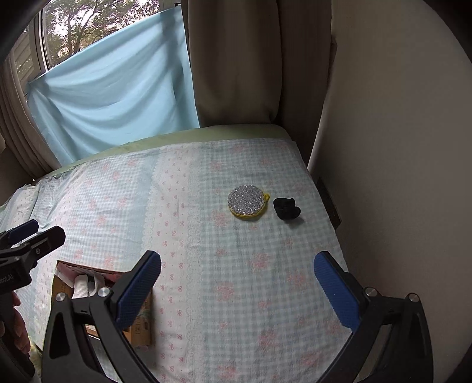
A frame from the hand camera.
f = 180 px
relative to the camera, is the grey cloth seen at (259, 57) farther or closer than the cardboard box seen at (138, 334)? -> farther
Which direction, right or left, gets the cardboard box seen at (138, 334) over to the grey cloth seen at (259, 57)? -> right
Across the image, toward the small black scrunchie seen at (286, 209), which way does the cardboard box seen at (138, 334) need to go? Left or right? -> right
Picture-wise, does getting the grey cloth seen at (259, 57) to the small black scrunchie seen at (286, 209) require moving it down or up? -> down
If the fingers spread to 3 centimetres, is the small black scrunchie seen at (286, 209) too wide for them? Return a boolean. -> true
